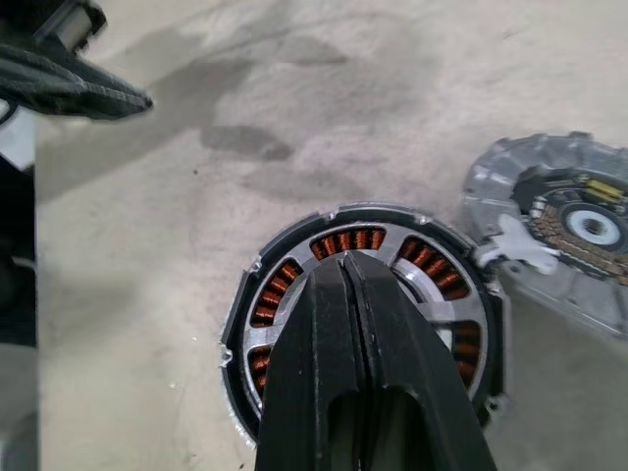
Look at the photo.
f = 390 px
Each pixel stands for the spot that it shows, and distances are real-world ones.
[INFO] pixel x=396, y=145–pixel x=597, y=87 distance: 3.8 inches
[INFO] less depth (pixel x=49, y=291 vs pixel x=312, y=245): pixel x=312, y=245
[INFO] pixel x=396, y=145 z distance from camera: 7.8 inches
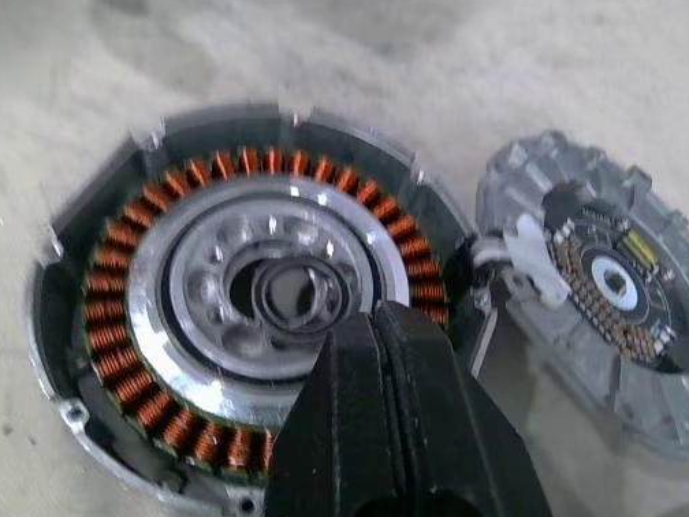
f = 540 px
[INFO] pixel x=537, y=155–pixel x=622, y=114 distance: 2.9 inches
[INFO] less depth (pixel x=681, y=51 vs pixel x=537, y=155): pixel x=537, y=155
[INFO] pixel x=81, y=197 z distance from camera: 4.4 inches
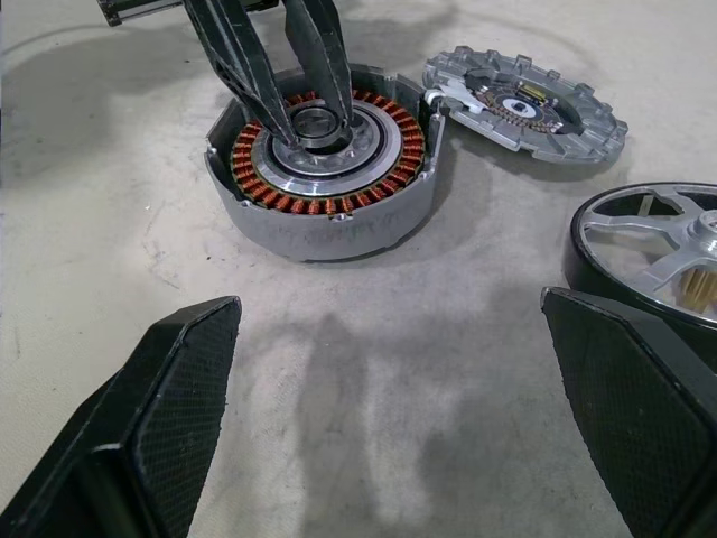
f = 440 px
[INFO] pixel x=182, y=89–pixel x=379, y=56 distance: 4.5 inches
[INFO] less depth (pixel x=133, y=109 vs pixel x=269, y=177): pixel x=269, y=177
[INFO] pixel x=192, y=288 z distance from camera: 6.6 inches
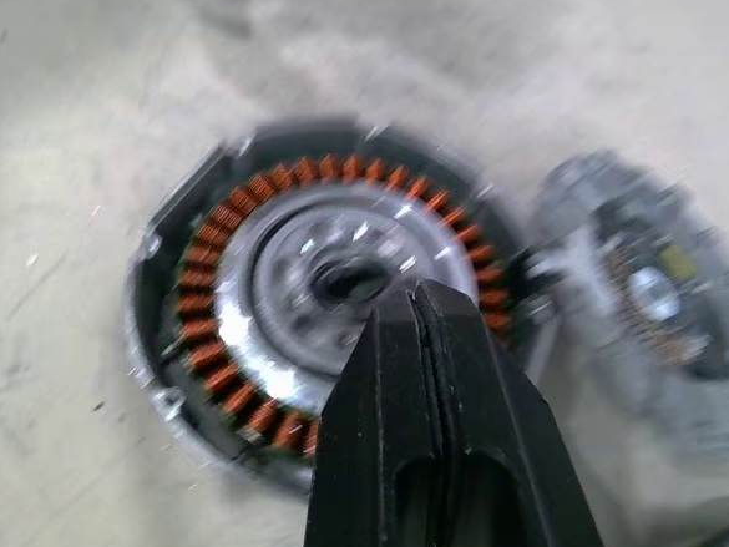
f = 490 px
[INFO] pixel x=671, y=460–pixel x=128, y=232 distance: 6.4 inches
[INFO] less depth (pixel x=551, y=183 vs pixel x=55, y=33): pixel x=551, y=183
[INFO] pixel x=279, y=104 z distance from camera: 6.6 inches
